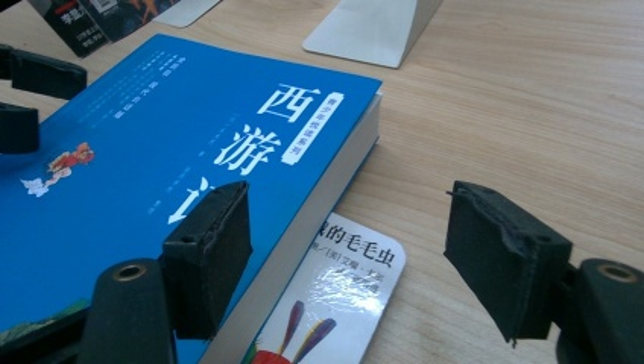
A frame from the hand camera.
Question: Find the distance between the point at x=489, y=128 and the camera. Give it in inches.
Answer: The depth is 7.5 inches.

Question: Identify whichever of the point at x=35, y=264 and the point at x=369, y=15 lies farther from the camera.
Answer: I'd go with the point at x=369, y=15.

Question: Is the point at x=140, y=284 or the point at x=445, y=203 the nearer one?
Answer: The point at x=140, y=284, I think.

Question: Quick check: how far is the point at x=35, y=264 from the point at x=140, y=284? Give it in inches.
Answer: Looks like 4.2 inches.

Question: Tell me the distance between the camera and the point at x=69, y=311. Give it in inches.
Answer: About 4.4 inches from the camera.

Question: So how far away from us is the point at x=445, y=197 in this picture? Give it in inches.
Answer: 6.6 inches, roughly.

